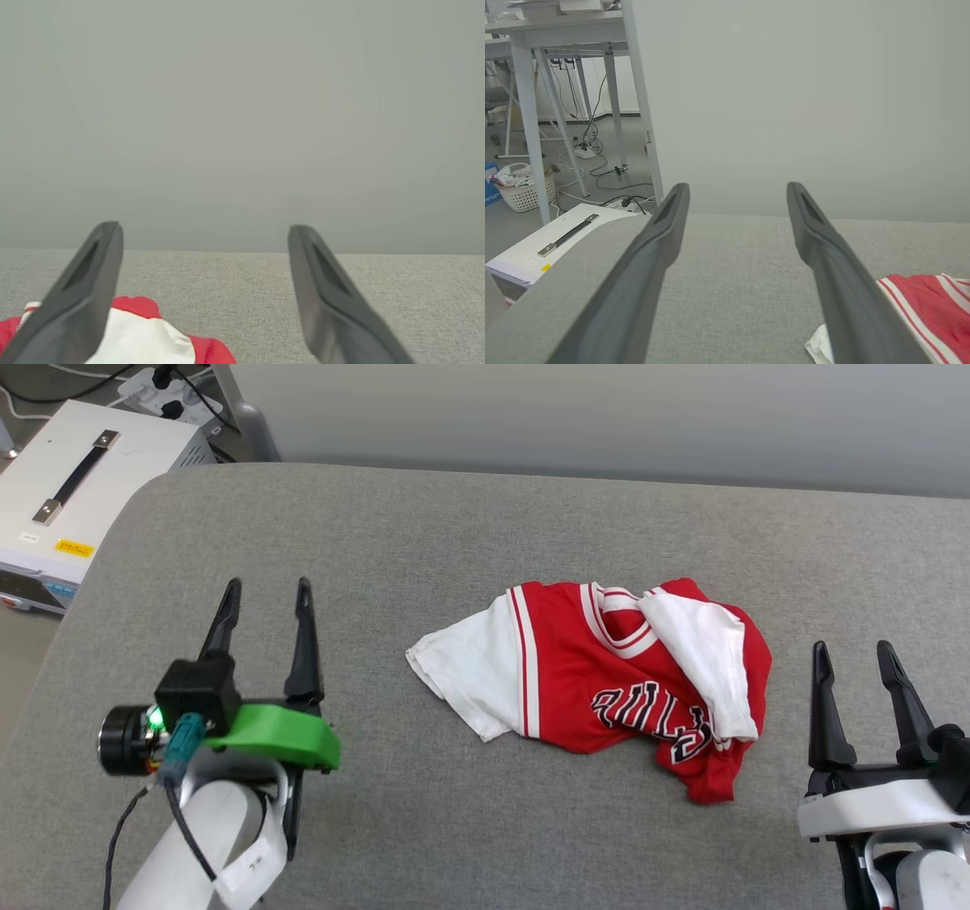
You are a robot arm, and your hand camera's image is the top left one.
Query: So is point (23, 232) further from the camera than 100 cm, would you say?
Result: no
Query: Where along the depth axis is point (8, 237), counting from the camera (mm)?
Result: about 721 mm
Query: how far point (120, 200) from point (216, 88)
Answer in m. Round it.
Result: about 0.24 m
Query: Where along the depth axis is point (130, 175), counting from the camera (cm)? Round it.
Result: about 65 cm
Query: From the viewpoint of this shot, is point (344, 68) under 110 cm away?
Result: yes
